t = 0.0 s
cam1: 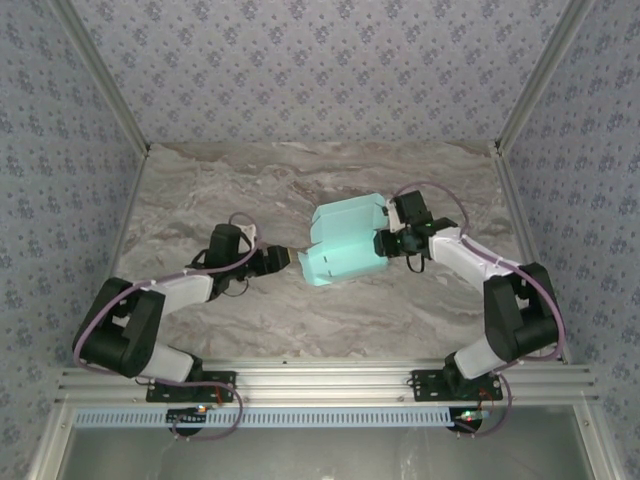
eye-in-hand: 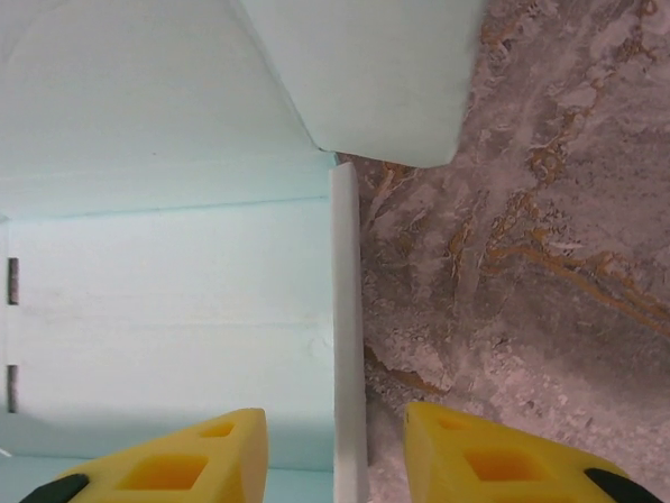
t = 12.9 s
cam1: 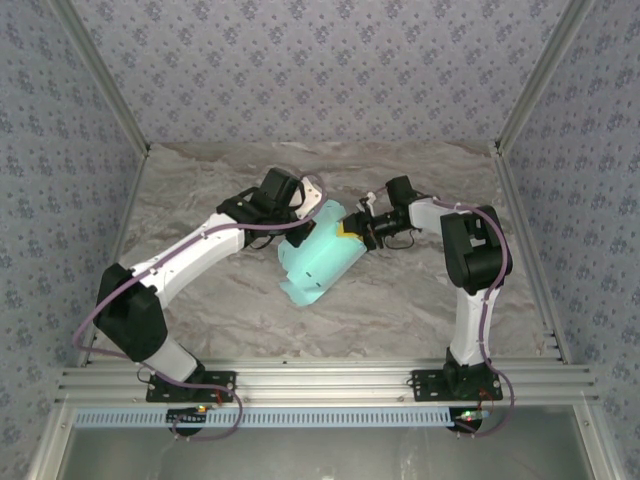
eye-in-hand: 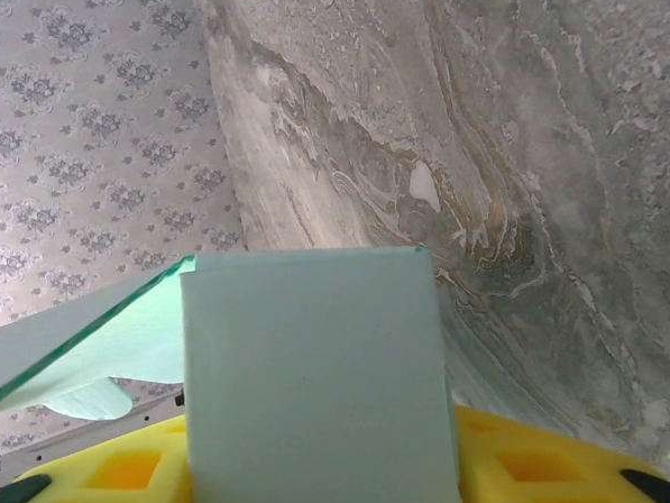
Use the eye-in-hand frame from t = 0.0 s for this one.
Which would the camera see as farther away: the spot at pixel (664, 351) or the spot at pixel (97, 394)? the spot at pixel (97, 394)
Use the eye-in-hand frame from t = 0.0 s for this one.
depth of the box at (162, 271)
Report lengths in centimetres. 17.3cm
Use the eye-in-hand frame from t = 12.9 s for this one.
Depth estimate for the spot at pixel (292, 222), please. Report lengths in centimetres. 40.3cm
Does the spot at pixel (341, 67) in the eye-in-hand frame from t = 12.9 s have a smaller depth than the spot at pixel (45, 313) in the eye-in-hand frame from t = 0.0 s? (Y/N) N
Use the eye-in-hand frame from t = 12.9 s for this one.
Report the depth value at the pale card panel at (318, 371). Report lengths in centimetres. 6.5cm
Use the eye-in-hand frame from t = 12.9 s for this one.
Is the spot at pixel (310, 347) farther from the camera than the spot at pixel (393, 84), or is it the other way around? the spot at pixel (393, 84)
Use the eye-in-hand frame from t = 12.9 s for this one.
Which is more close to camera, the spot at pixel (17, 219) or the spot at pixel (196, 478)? the spot at pixel (196, 478)
